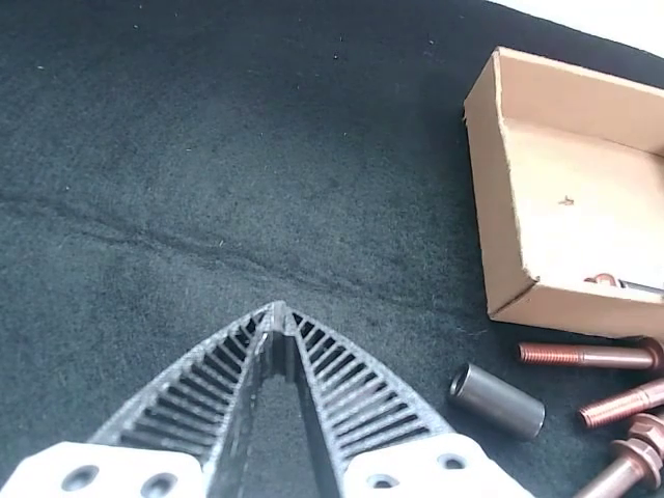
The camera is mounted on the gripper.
Of the box at pixel x=565, y=208 and the sleeves at pixel x=497, y=399, nearest the camera position is the sleeves.
Seen from the camera, pixel x=406, y=184 lies at a depth of 9.1 inches.
The z-distance from the camera to pixel x=208, y=159 is 8.3 inches.
